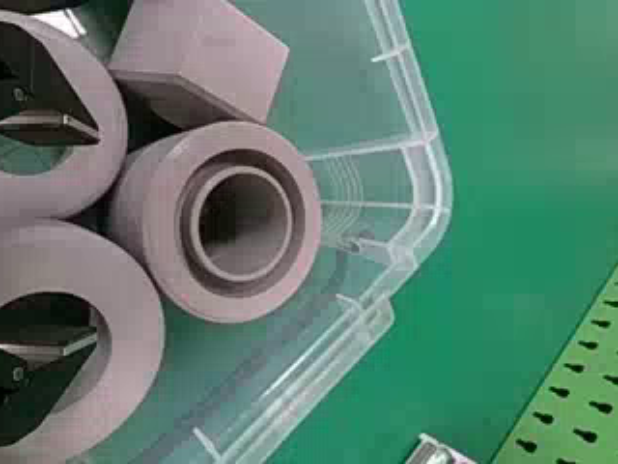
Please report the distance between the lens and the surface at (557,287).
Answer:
Close to 64.7 cm.
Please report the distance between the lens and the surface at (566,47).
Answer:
Close to 61.4 cm.
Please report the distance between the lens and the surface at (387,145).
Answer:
Close to 24.0 cm.
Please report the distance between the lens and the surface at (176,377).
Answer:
Close to 21.7 cm.
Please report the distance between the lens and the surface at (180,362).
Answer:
Close to 22.7 cm.
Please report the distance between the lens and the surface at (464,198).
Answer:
Close to 49.7 cm.
